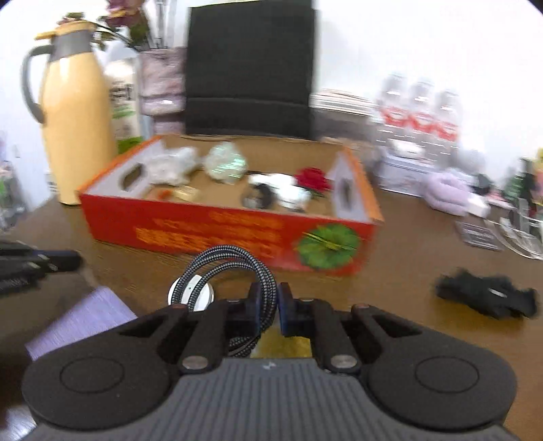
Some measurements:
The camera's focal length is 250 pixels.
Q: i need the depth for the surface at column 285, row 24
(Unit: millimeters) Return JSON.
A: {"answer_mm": 317}
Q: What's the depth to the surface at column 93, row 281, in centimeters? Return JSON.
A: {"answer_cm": 22.0}
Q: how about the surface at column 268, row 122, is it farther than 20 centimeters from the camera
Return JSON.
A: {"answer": true}
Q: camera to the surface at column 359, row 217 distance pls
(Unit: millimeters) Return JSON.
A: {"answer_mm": 245}
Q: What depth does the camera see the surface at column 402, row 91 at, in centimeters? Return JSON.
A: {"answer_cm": 40.8}
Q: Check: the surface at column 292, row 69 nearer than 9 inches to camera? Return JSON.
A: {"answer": false}
